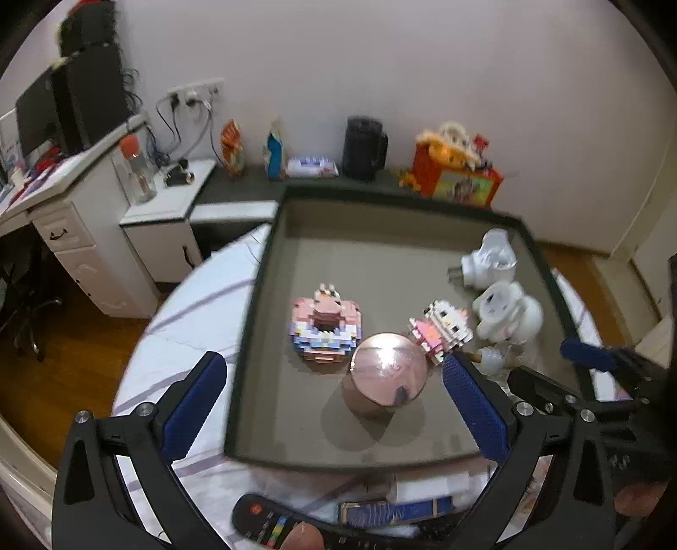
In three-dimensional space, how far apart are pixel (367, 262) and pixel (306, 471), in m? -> Around 0.198 meters, point to point.
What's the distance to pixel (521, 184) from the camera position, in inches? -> Depth: 42.9 inches.
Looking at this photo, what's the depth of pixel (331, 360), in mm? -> Estimated at 181 millimeters.
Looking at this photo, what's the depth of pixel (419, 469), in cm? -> About 11.8 centimeters.
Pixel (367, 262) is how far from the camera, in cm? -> I'd estimate 26.0 centimeters.
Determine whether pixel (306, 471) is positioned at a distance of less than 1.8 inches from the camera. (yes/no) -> no
